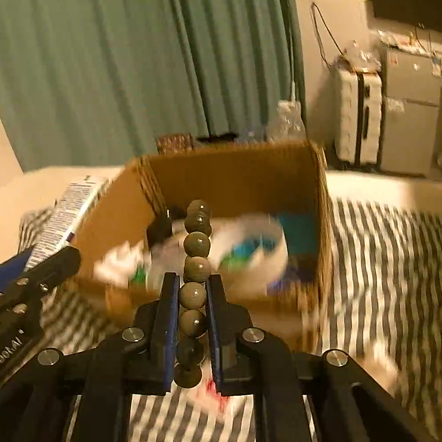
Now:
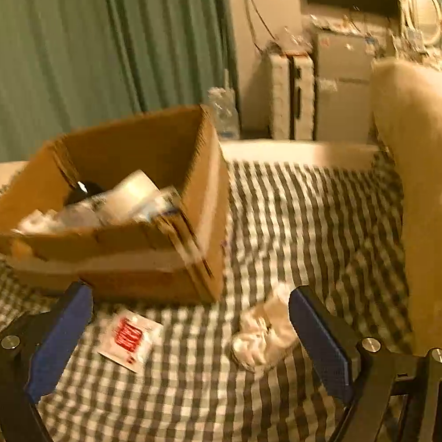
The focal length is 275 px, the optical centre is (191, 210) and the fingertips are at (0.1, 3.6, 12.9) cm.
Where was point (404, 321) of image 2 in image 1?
out of view
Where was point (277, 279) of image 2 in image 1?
[369, 333]
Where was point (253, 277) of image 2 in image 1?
[349, 330]
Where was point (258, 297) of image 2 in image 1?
[350, 348]
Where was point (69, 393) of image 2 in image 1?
[150, 437]
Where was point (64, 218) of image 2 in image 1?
[154, 254]
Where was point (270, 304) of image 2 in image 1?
[372, 365]
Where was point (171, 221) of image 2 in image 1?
[307, 294]
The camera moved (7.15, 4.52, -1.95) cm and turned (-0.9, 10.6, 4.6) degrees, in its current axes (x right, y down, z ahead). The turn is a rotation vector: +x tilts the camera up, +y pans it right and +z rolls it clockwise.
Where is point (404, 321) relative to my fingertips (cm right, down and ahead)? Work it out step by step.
Match in image 1: out of view, so can't triangulate
Depth by eye ≈ 18.8 cm
Right of the camera ≈ 20.4 cm
Down from the camera ≈ 10.6 cm
From the fingertips = (right, down, depth) - fingertips = (20.4, 10.6, 18.8) - (0.1, 3.6, 12.9) = (20.3, 7.0, 5.9) cm
Is that point where the fingertips would close? no
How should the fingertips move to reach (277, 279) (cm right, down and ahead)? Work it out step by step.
Match in image 1: (369, 333)
Lens distortion: too large to triangulate
Depth by eye ≈ 31.8 cm
Right of the camera ≈ 10.5 cm
Down from the camera ≈ 8.4 cm
From the fingertips = (right, down, depth) - fingertips = (10.5, 8.4, 31.8) - (0.1, 3.6, 12.9) = (10.4, 4.8, 18.9) cm
Is that point where the fingertips would close? no
